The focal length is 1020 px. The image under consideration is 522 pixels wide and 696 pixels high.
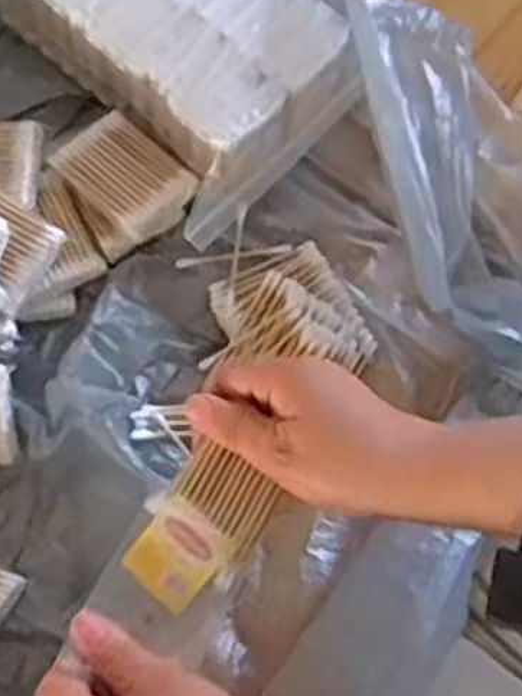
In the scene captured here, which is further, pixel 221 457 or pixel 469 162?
pixel 469 162

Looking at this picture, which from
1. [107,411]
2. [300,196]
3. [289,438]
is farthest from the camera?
[300,196]

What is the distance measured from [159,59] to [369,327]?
0.20 metres

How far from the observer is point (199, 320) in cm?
61.5

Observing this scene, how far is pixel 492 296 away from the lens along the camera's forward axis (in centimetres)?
57.5

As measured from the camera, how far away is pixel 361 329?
0.61m

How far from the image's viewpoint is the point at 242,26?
59.2cm

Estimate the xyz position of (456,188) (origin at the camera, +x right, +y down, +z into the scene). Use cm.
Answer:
(11.5, -9.4, 58.9)

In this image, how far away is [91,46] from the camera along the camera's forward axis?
600 mm

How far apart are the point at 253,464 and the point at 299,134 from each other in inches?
10.27

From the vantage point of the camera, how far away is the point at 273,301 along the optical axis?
1.971 ft

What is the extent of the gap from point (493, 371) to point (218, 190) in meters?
0.19

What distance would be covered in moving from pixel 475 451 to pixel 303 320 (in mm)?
161

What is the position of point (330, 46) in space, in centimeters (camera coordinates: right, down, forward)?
(4.2, -18.1, 60.3)

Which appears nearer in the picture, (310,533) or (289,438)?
(289,438)

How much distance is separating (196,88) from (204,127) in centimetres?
2.5

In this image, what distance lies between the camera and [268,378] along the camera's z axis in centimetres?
50.2

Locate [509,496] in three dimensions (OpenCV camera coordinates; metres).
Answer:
(0.111, 0.066, 0.452)

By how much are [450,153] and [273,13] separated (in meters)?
0.14

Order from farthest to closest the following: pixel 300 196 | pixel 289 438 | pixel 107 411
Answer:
pixel 300 196 → pixel 107 411 → pixel 289 438

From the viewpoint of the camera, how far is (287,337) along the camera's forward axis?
0.59 metres

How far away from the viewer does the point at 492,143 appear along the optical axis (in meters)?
0.64

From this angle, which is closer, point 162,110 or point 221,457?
point 221,457
